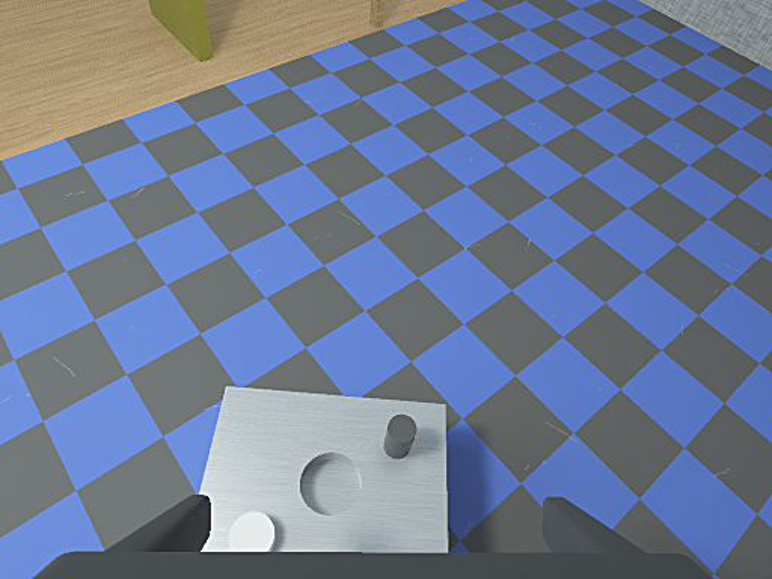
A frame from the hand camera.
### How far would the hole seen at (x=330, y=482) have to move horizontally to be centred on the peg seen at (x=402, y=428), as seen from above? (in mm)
37

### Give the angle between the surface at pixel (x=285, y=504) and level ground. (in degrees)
0

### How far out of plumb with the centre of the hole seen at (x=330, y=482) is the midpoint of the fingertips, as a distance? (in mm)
38

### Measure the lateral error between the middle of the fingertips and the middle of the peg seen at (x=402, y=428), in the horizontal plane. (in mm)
55

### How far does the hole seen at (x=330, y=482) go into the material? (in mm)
11

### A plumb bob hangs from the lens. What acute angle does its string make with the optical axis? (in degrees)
36

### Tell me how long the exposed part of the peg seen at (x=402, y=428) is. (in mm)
24

